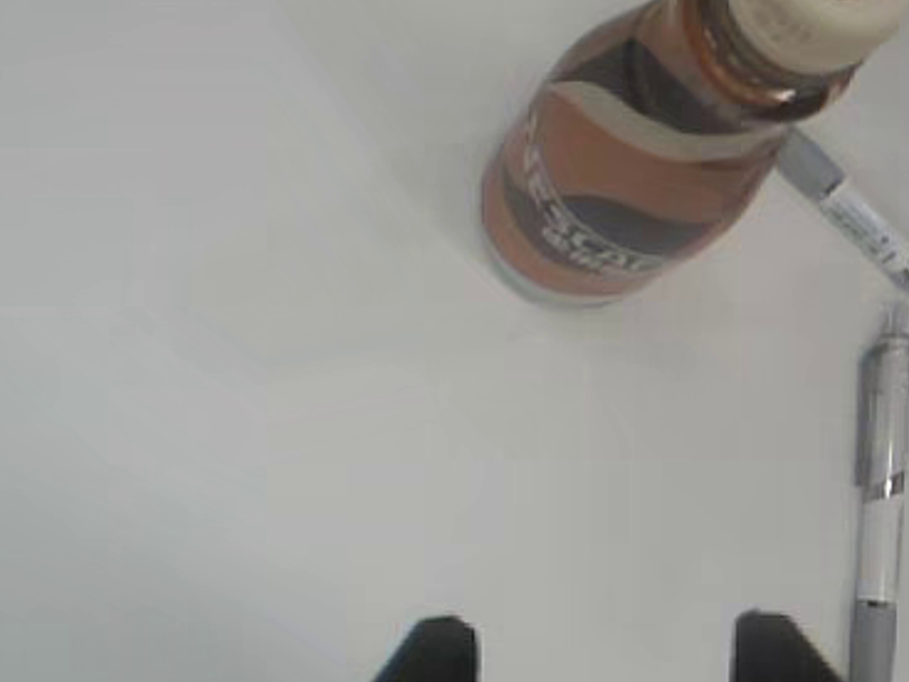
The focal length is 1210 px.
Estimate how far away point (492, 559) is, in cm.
33.7
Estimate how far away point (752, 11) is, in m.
0.209
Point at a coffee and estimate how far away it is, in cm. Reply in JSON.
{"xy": [658, 156], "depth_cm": 25.6}
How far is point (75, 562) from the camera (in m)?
0.303
